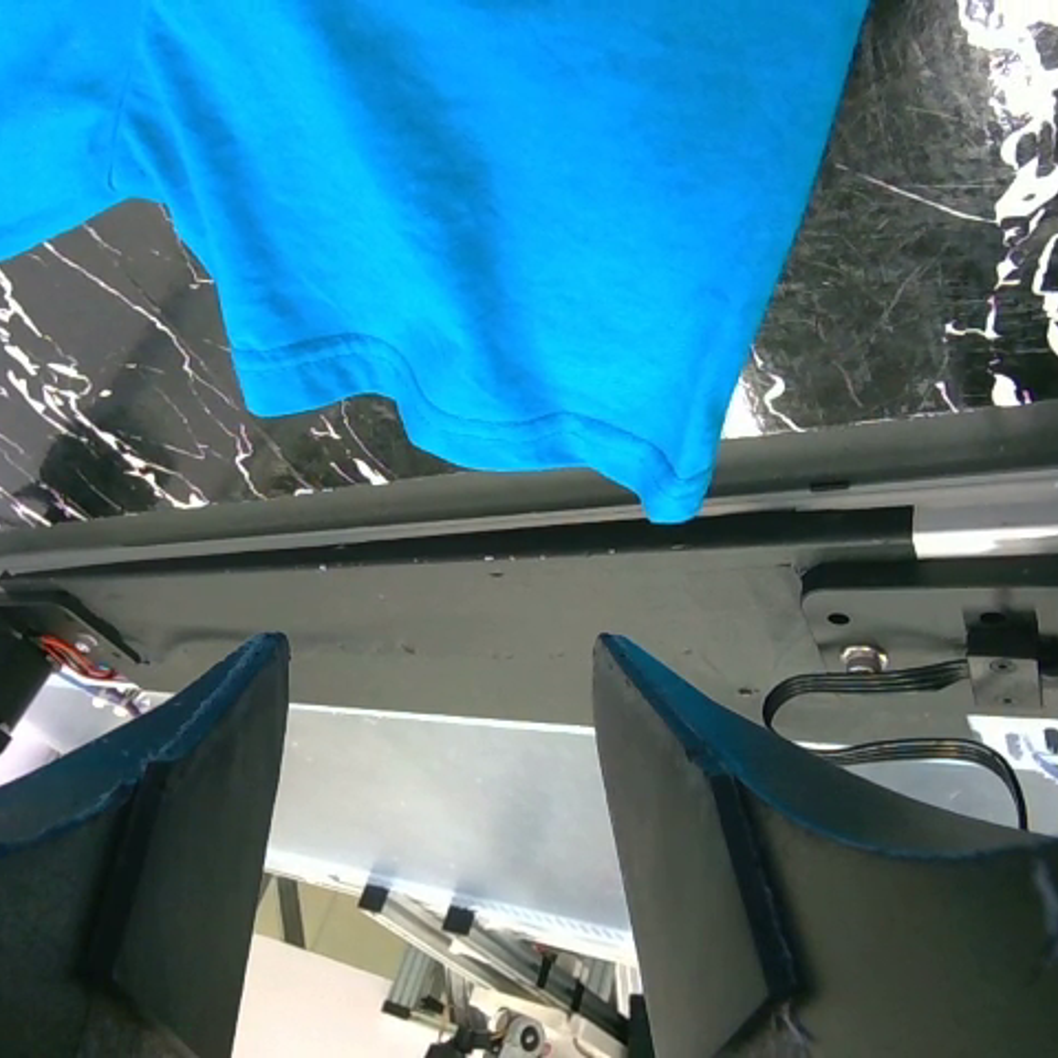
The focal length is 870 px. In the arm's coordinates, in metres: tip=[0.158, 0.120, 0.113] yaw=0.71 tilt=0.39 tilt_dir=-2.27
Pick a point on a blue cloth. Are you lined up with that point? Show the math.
Blue cloth: at (510, 219)
Spot straight below the gripper: (598, 298)
Gap right in the picture ≈ -0.023 m
Gap up in the picture ≈ 0.018 m
Picture right, in the arm's axes = (cos(yaw), sin(yaw)) = (cos(0.71), sin(0.71)) = (0.758, 0.652)
Picture up, in the arm's axes = (-sin(yaw), cos(yaw)) = (-0.652, 0.758)
Move = gap right · picture right + gap up · picture up = -0.023 · (0.758, 0.652) + 0.018 · (-0.652, 0.758) = (-0.029, -0.001) m
Goal = tip + move = (0.158, 0.120) + (-0.029, -0.001) = (0.129, 0.119) m
Length of the move = √((-0.029)² + (-0.001)²) = 0.029 m
Lined up (within 0.02 m)? 0.029 ≥ 0.02, so no
